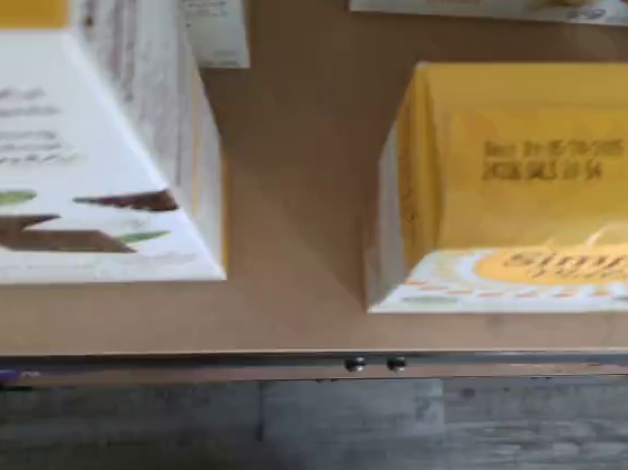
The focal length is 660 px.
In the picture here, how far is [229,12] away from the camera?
0.839 ft

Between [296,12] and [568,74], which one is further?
[296,12]

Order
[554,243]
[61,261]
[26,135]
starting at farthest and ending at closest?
1. [61,261]
2. [554,243]
3. [26,135]

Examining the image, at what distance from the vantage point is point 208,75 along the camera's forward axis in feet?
0.983

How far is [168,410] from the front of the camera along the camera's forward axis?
0.983m

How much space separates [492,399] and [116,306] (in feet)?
2.711

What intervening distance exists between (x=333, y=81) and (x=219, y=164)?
7.3 cm

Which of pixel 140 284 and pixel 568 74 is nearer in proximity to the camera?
pixel 568 74

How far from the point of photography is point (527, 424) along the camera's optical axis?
3.237ft

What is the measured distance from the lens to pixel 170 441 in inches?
38.31

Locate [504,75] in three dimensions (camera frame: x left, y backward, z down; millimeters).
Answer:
(-45, -157, -37)

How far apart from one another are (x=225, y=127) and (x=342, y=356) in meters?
0.115

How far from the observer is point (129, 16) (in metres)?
0.117

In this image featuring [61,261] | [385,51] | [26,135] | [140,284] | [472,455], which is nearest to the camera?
[26,135]

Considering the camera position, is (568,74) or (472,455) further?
(472,455)

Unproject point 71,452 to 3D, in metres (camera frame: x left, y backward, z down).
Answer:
(0.350, -0.968, 0.315)

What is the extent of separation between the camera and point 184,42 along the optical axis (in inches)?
6.98

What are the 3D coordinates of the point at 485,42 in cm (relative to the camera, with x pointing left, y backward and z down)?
(-7.8, -30.6, -8.7)

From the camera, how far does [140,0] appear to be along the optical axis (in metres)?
0.126

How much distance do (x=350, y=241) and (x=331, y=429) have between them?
0.751 meters

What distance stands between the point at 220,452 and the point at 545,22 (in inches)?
32.19

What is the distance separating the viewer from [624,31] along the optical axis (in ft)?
1.015
